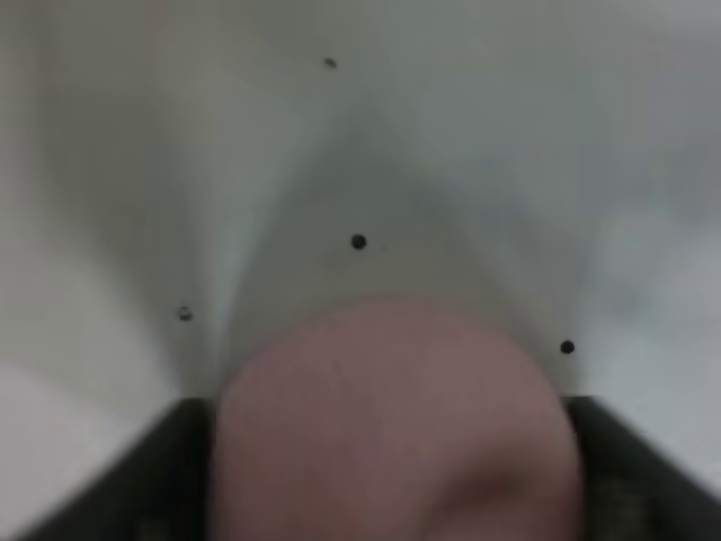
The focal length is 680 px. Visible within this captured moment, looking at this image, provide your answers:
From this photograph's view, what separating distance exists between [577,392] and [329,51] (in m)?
0.077

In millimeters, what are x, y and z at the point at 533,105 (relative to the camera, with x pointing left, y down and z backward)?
(-28, -27, -113)

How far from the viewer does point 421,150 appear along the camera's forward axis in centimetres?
11.5

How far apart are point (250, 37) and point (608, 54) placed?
0.187ft

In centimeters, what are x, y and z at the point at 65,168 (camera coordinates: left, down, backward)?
(5.0, -1.7, -11.6)

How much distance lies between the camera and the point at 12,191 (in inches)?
4.64

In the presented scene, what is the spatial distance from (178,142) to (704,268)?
0.094 meters

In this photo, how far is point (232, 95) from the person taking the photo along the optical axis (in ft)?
0.369

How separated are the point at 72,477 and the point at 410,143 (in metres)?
0.094

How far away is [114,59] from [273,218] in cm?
3.5

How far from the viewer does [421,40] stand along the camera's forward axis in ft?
0.359

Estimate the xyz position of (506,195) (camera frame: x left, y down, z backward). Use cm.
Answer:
(-2.4, -1.3, -11.7)

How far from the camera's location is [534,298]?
124 millimetres

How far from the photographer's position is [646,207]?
4.68 inches

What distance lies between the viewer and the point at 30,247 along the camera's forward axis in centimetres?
12.2

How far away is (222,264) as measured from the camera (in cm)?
12.2

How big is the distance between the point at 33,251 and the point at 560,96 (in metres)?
0.094

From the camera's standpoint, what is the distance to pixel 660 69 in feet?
0.364
